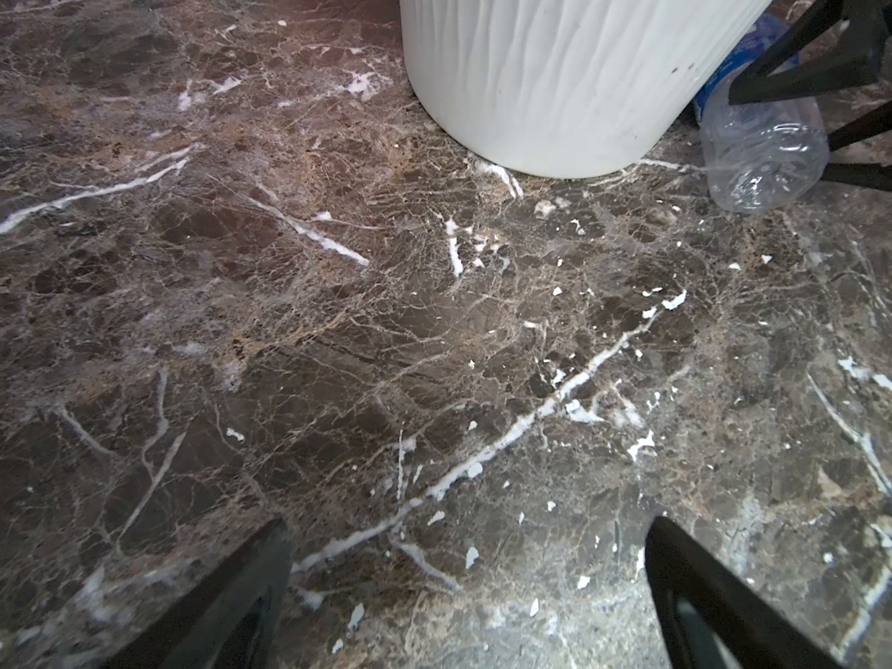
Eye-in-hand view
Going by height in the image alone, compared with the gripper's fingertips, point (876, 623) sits lower.
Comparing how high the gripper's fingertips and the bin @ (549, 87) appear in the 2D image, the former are lower.
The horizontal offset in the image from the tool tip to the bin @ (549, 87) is 4.7 centimeters right.
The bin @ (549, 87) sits 19.8 centimeters from the camera.
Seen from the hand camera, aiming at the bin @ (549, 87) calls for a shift up.
